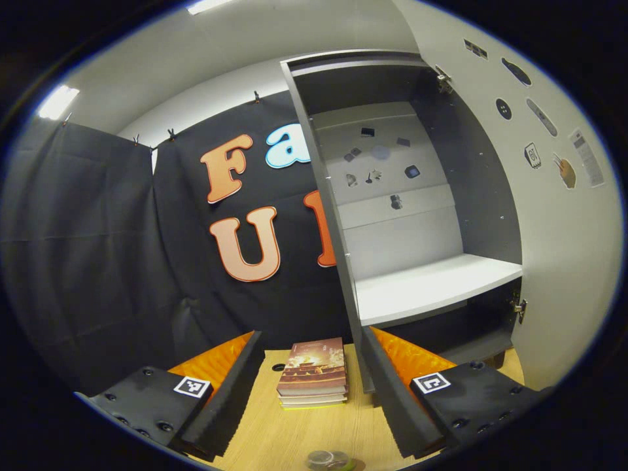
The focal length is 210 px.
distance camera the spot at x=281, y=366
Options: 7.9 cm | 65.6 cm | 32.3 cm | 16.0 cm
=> 65.6 cm
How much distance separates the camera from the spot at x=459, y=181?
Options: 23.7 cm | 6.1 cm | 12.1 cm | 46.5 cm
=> 46.5 cm
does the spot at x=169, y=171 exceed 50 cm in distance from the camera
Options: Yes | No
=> Yes
